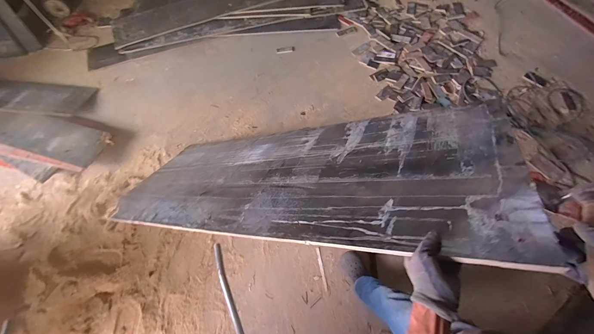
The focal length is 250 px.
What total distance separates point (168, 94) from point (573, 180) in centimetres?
277.1

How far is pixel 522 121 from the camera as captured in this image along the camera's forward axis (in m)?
1.804

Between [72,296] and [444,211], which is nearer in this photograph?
[444,211]

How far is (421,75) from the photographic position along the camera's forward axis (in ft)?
6.459

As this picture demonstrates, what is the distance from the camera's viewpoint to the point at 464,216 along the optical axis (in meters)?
0.497

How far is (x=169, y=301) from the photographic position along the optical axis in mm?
1349

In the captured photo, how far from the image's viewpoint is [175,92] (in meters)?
2.062

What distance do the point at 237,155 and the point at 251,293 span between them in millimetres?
748

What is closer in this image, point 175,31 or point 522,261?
point 522,261

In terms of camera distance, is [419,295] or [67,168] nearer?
[419,295]

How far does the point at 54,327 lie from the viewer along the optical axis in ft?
4.045

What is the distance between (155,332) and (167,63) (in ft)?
6.447

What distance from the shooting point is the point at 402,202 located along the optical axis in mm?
597

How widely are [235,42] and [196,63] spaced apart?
0.387 m

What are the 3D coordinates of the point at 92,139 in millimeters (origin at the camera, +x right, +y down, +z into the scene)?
(-1357, -182, 1674)

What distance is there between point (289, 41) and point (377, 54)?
0.765 metres

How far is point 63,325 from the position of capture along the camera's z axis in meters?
1.248

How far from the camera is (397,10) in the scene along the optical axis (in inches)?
93.20

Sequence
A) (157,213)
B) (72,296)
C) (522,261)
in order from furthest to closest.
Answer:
(72,296), (157,213), (522,261)

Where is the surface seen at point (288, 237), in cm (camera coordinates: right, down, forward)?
(-2.2, 17.9, 64.1)

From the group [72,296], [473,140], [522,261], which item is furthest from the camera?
[72,296]

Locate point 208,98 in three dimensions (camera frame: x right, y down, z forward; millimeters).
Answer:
(-688, -533, 1970)

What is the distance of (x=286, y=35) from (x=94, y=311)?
227.9cm
